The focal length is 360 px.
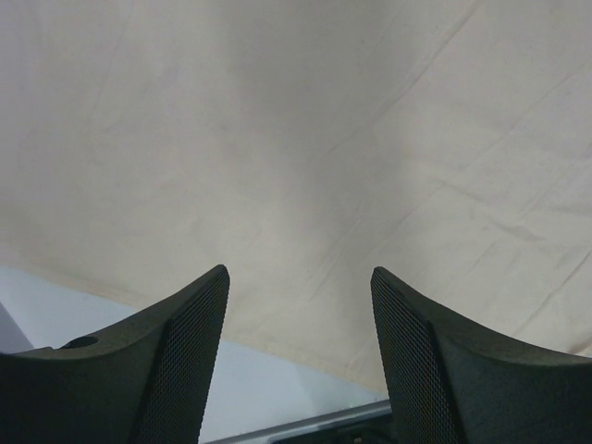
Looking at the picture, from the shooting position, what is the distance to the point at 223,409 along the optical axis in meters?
0.363

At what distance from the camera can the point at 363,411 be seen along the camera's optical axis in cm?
37.1

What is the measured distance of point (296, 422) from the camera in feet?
1.223

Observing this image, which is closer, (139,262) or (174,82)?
(174,82)

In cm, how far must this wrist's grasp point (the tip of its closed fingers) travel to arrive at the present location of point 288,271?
15.4

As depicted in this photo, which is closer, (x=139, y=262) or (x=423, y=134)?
(x=423, y=134)

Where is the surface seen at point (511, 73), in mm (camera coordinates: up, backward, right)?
(105, -247, 144)

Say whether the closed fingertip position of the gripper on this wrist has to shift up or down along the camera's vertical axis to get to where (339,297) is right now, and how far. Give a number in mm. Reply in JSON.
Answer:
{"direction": "down", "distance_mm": 42}

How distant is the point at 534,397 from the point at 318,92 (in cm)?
23.1

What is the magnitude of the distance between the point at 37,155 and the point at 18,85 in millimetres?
48

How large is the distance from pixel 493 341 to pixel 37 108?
0.302m

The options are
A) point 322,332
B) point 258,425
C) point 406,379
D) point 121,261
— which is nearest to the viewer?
point 406,379

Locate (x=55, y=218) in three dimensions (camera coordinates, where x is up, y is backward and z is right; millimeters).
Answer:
(5, -278, -192)

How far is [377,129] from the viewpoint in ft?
0.852

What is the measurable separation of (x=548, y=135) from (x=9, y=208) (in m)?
0.410

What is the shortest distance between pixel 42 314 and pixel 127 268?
0.096 meters

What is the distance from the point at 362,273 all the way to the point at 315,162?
103mm

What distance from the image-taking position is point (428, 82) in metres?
0.248

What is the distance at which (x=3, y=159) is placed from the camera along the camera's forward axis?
26.0cm

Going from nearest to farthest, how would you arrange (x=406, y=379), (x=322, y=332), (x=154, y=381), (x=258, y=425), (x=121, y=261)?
(x=154, y=381) → (x=406, y=379) → (x=121, y=261) → (x=322, y=332) → (x=258, y=425)

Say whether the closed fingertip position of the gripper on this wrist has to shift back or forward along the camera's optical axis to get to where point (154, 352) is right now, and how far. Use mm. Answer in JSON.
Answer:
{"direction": "back", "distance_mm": 76}

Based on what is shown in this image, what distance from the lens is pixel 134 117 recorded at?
0.826 ft

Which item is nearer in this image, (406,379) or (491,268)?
(406,379)

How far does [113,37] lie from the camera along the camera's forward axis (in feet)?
0.763

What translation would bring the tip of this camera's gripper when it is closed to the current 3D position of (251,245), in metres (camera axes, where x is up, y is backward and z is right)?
(0.004, -0.143, -0.040)

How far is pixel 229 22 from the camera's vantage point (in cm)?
23.1

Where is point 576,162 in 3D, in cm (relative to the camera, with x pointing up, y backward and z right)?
(4.8, -27.2, 20.9)
